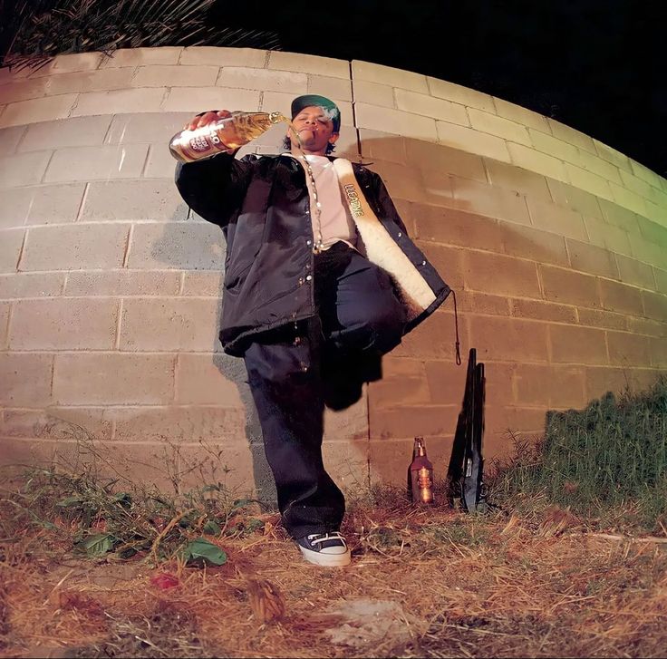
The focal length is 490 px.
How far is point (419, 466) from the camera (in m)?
2.40
